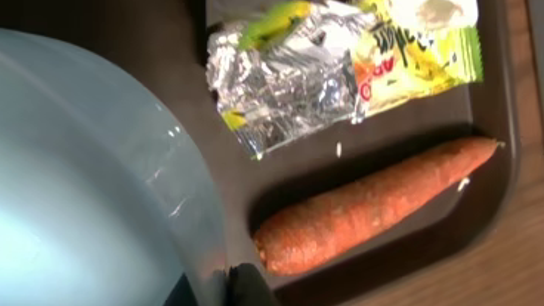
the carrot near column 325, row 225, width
0.9 inches
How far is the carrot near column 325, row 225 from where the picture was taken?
7.8 inches
